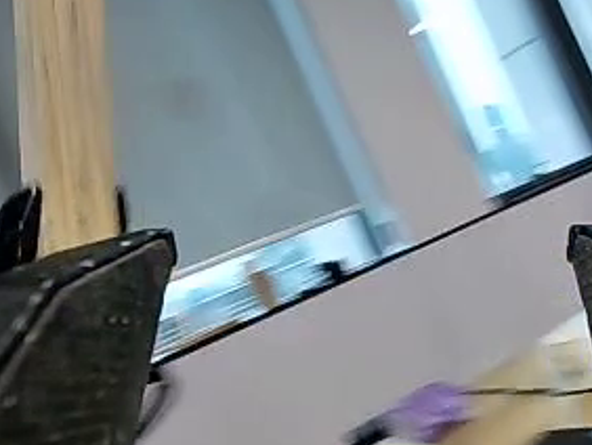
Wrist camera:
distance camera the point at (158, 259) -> 0.098 metres
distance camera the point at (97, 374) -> 0.078 metres
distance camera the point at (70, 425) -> 0.072 metres
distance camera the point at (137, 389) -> 0.091 metres
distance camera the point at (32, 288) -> 0.073 metres
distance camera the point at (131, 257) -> 0.089 metres
